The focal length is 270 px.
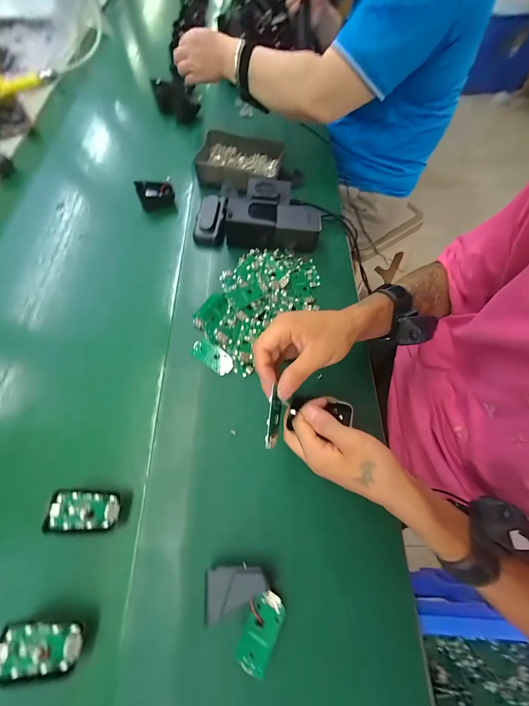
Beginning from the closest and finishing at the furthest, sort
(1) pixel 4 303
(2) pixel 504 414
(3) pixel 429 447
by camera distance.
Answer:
(2) pixel 504 414, (3) pixel 429 447, (1) pixel 4 303

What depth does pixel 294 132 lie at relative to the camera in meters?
0.60

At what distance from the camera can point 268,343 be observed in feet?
0.90

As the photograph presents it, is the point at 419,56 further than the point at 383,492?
Yes

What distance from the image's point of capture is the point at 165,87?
68.6cm

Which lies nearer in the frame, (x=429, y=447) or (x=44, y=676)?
(x=44, y=676)

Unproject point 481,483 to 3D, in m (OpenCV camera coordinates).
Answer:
(0.262, 0.158, 0.327)

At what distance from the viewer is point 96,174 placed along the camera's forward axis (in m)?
1.35

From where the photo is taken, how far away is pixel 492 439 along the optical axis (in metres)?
0.31

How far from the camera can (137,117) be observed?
1095mm

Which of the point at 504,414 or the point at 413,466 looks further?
the point at 413,466

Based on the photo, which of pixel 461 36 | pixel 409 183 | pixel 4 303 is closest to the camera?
pixel 461 36

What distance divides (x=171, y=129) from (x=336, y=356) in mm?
1431

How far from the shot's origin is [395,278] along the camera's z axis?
112.1cm

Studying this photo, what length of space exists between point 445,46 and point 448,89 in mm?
103

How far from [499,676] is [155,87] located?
136.1 centimetres

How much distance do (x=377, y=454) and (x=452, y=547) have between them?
0.343 ft

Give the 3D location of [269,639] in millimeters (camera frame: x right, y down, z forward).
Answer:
(5, 272, 257)

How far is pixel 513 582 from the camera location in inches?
10.04

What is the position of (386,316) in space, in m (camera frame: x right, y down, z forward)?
(0.150, -0.045, 0.333)

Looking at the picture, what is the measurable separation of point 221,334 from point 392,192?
0.63m

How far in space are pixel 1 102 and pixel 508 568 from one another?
1310mm

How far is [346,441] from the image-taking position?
256mm
